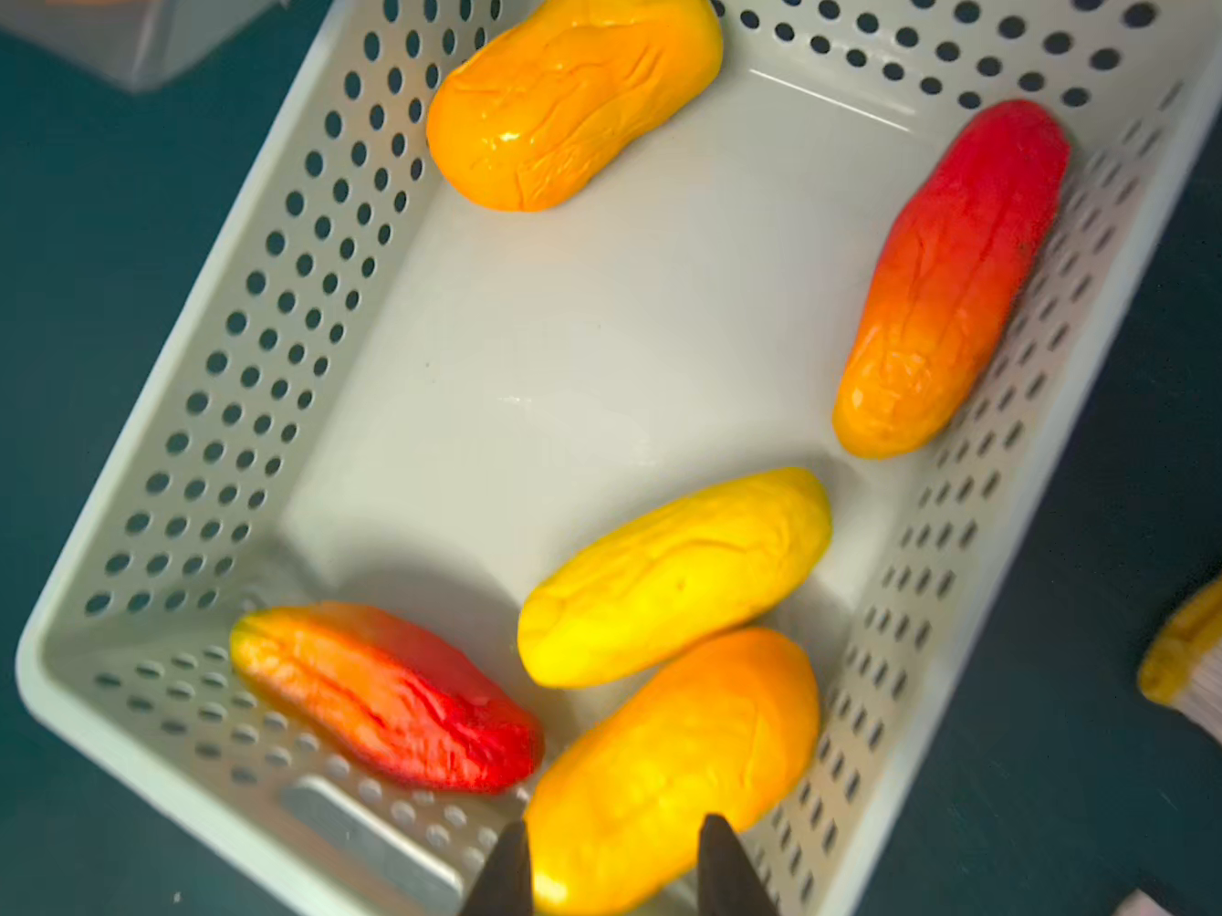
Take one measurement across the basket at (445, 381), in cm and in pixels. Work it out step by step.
True span ~ 25.9 cm
Opposite edges: (227, 222), (1003, 575)
Span in pixels = sqrt((1003 - 227)**2 + (575 - 222)**2) = 853 px
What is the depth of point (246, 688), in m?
0.225
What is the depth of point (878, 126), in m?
0.252
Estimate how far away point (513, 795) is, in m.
0.228
